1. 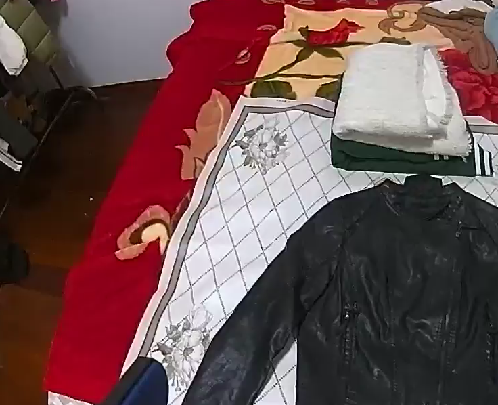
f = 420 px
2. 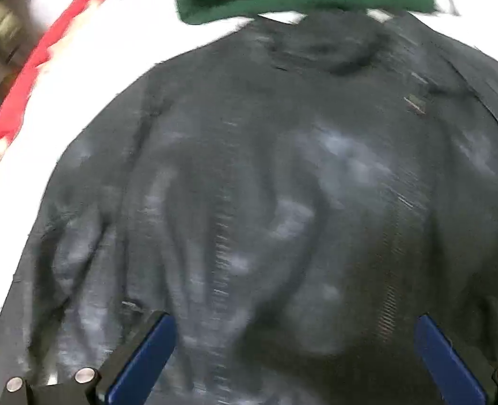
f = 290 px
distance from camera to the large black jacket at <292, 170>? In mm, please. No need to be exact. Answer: 217 millimeters
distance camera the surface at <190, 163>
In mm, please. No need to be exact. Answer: 240 millimeters
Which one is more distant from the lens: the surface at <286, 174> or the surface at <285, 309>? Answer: The surface at <286, 174>
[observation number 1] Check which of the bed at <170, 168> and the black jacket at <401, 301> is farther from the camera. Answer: The bed
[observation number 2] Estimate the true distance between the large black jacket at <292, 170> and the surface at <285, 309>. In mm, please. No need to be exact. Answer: 98 millimeters
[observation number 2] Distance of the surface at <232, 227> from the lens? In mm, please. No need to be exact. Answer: 207 millimeters
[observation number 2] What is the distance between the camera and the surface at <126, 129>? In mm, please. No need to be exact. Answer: 287 millimeters
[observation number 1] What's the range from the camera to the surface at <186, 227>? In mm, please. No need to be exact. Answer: 919 millimeters
